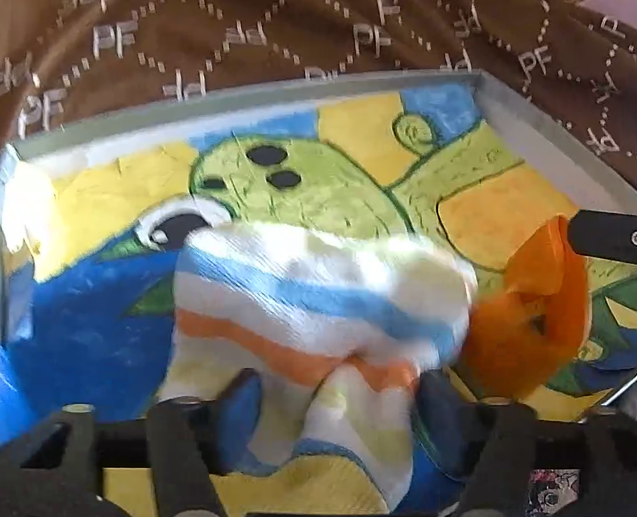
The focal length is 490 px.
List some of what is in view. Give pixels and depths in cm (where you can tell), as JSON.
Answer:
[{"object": "orange rubbery band", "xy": [533, 310]}, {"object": "shallow grey box", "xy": [533, 119], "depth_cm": 33.6}, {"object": "bunched striped sock", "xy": [316, 310], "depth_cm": 16.5}]

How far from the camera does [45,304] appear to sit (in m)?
0.201

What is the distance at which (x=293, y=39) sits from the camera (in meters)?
0.350

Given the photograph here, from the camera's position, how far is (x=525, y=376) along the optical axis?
0.604 ft

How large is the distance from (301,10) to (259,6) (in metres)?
0.033

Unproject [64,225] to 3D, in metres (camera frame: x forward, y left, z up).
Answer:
(0.241, 0.138, 0.018)

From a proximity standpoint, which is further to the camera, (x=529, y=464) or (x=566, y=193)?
(x=566, y=193)

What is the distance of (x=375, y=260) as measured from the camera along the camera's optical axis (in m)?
0.181

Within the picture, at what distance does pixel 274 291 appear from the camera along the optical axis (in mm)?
165

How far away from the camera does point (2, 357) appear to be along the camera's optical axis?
0.154 metres

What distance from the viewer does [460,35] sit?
0.412 m

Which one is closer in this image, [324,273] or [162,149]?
[324,273]

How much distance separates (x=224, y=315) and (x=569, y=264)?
15.4cm

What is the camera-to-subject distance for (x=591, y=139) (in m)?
0.351

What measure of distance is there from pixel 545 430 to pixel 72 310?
19.6cm

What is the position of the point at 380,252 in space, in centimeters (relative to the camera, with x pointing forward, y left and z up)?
(18.5, -2.3, 0.2)

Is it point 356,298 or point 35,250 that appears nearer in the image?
point 356,298

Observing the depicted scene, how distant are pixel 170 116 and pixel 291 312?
0.181m
